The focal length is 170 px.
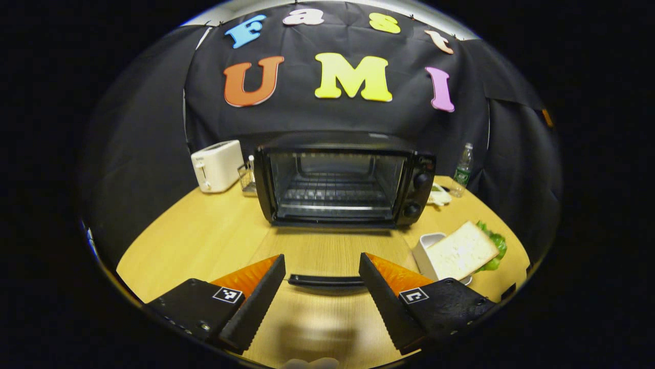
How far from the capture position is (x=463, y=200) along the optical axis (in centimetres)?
42.2

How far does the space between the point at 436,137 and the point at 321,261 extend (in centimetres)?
76.5

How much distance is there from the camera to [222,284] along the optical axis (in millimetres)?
75

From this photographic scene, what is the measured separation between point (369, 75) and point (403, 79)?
15.9 centimetres

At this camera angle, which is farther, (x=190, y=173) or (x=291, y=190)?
(x=190, y=173)

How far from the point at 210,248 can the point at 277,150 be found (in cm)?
26.6

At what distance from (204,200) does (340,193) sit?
0.427 meters

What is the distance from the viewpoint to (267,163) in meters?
0.265

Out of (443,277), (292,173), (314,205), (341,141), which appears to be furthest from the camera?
(292,173)

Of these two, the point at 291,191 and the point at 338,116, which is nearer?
the point at 291,191

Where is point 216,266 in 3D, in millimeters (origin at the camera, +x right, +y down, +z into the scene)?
(-203, 163, 222)

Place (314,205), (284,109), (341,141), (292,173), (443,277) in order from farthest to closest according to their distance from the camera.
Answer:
(284,109) → (292,173) → (314,205) → (341,141) → (443,277)

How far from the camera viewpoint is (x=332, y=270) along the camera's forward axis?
0.789 feet

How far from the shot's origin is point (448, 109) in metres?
0.530

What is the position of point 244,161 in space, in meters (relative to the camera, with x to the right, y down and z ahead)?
(-0.359, -0.141, 0.657)

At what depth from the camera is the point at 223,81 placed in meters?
0.483

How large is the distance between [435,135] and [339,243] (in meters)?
0.706

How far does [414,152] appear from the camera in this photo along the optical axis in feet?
0.791

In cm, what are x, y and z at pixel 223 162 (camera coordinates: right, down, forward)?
(-32.0, -9.6, 43.8)

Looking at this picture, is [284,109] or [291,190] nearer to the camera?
[291,190]

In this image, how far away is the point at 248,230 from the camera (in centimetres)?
32.3

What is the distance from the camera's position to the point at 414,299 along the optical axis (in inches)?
2.27

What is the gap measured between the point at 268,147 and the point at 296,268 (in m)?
0.234
